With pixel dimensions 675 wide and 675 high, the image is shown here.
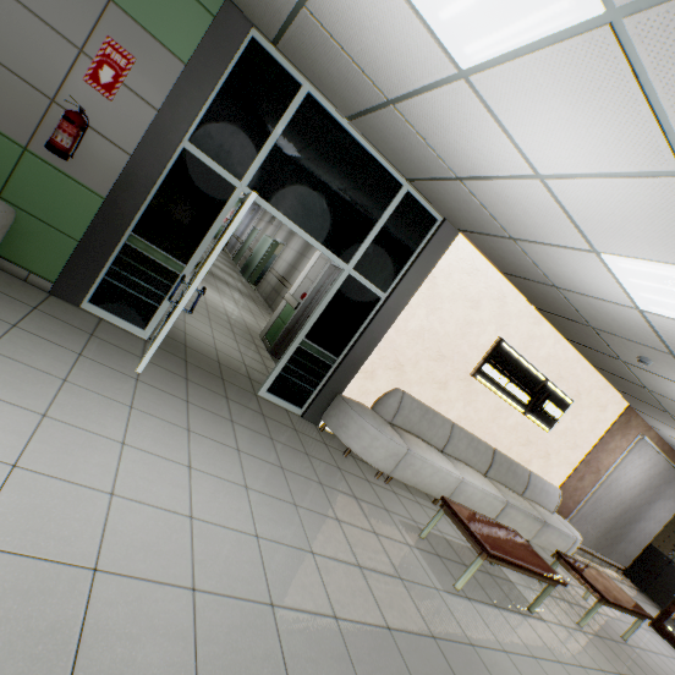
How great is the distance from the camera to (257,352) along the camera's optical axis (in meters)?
7.04

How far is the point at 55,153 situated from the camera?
3388 millimetres

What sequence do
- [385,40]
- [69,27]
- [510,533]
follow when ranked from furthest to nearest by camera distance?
[510,533] → [69,27] → [385,40]

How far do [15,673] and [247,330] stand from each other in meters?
7.01

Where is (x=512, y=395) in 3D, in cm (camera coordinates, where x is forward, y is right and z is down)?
(676, 297, 99)

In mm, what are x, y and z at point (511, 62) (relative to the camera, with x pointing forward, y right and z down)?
(2261, 977, -1544)

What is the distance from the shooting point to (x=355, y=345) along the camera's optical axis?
533cm

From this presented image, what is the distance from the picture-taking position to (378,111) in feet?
12.2

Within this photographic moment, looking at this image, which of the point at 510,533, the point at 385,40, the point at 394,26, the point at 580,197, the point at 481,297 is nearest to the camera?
the point at 394,26

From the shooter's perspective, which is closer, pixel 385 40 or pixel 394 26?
pixel 394 26

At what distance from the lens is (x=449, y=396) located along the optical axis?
6.32 metres

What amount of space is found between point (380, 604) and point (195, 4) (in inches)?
209

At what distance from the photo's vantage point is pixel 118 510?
211 cm

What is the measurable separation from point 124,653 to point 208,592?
21.0 inches

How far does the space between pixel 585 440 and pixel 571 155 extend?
721cm

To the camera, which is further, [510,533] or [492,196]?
[510,533]

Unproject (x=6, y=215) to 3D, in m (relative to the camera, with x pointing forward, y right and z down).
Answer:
(3.40, -2.96, -1.08)

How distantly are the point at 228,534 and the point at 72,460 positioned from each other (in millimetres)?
1044

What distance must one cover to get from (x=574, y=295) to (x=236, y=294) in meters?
8.93

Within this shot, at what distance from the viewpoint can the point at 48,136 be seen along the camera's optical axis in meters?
3.48

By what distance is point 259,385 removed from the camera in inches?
217

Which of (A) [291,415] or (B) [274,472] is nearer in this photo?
(B) [274,472]

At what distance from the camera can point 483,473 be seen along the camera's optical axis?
6.81 metres
